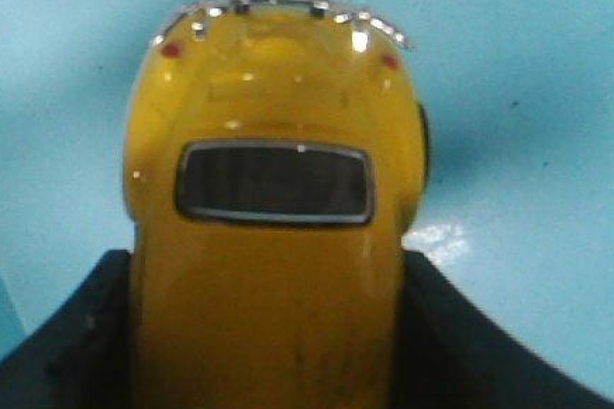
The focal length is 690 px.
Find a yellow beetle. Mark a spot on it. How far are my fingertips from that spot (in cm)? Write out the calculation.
Where the fingertips would meet: pixel (259, 337), depth ≈ 11.6 cm
Yellow beetle: pixel (275, 154), depth ≈ 8.9 cm
Forward = object depth - fingertip depth = 8.9 - 11.6 = -2.7 cm
Right of the fingertips ≈ 0.2 cm
Down from the fingertips ≈ -3.1 cm
Straight-line distance = √(forward² + right² + down²) = √((-2.7)² + 0.2² + (-3.1)²) = 4.1 cm
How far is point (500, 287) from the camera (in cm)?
20.6
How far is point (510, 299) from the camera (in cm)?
20.6
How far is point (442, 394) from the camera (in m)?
0.084
